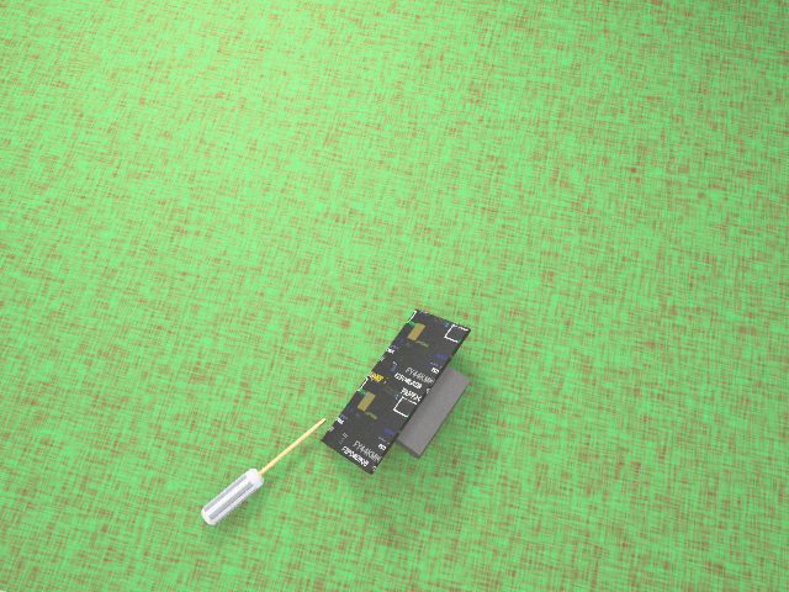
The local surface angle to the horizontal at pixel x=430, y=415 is 0°.
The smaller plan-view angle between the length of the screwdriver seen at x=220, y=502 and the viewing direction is 50°.
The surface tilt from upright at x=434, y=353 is 51°.
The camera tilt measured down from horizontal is 71°.
